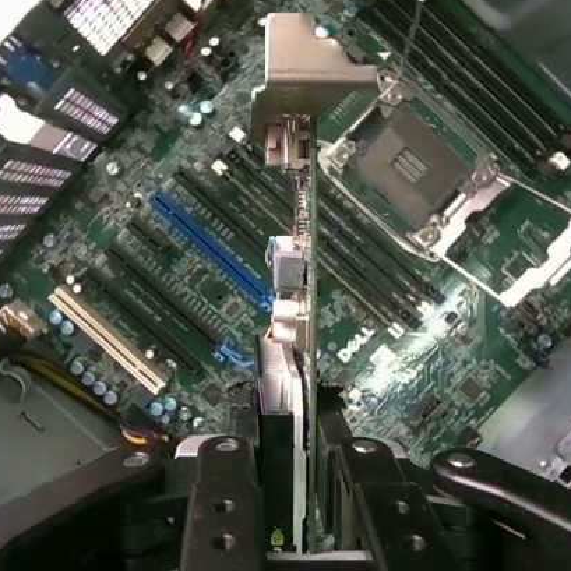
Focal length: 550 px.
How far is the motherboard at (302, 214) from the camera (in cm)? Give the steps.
True span ≈ 29.4 cm
Edges: (138, 83), (517, 387)
Span in pixels = √((517 - 138)² + (387 - 83)²) = 486 px
Distance = focal length · true span / span in pixels = 550 · 29.4 / 486 = 33.3 cm
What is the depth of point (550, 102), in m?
0.323
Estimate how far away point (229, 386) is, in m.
0.332
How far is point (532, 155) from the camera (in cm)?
32.2
